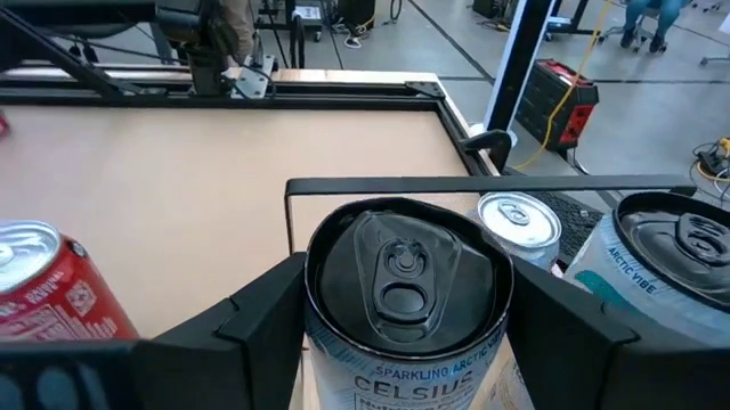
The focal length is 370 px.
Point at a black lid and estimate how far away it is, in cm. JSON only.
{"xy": [402, 272], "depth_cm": 9.3}
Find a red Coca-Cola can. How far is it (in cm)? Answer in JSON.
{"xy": [59, 305], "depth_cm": 19.2}
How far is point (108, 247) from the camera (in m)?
0.355
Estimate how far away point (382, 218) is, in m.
0.102
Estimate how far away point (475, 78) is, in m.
3.094
